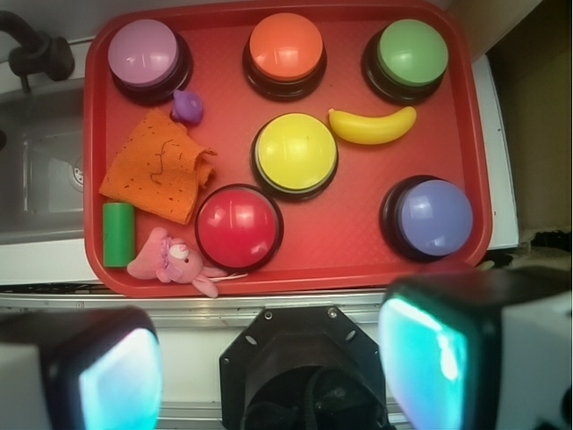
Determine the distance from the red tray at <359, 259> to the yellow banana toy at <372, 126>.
~5.1 inches
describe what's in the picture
a red tray next to a sink holds six colourful round buttons, a yellow banana toy, an orange cloth, a green cylinder, a small purple object and a pink plush toy, with gripper parts at the bottom edge.
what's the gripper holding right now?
nothing, it's empty
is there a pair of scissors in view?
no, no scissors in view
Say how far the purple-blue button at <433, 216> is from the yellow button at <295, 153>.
~5.5 inches
